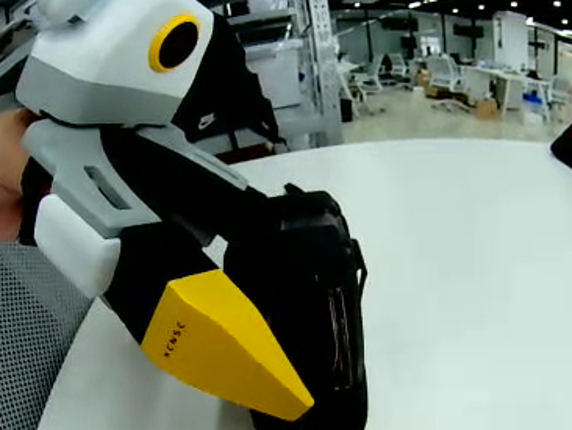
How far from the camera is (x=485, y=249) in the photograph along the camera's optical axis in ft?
0.71

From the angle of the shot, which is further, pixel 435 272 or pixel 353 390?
pixel 435 272

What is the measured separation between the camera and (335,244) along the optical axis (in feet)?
0.37

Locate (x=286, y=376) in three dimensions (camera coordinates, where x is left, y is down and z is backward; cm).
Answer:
(0.0, 4.4, -8.4)

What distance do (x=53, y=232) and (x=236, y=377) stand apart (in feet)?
0.22

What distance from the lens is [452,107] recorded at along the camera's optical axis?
3.96m

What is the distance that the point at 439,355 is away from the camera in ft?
0.48

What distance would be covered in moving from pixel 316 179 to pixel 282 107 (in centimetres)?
93.5

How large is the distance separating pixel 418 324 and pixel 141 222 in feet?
0.51

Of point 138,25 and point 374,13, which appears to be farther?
point 374,13

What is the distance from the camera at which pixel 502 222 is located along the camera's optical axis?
0.806 ft

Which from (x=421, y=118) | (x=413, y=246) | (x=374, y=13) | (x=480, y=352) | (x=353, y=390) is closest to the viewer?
(x=353, y=390)

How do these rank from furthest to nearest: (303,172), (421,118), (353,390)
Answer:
(421,118) → (303,172) → (353,390)

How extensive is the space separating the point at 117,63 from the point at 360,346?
0.13 metres

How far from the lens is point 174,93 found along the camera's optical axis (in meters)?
0.13

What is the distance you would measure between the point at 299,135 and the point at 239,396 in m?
1.12

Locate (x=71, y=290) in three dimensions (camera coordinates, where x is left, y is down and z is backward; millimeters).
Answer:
(200, 57, -254)

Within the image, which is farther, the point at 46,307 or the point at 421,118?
the point at 421,118

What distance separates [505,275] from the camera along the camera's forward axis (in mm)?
187

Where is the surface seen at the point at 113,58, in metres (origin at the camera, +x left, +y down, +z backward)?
(0.057, -0.055, -0.091)

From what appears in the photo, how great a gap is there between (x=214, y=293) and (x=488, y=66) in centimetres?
552.1

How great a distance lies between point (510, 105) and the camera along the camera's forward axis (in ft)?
11.82

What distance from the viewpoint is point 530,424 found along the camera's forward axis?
96mm
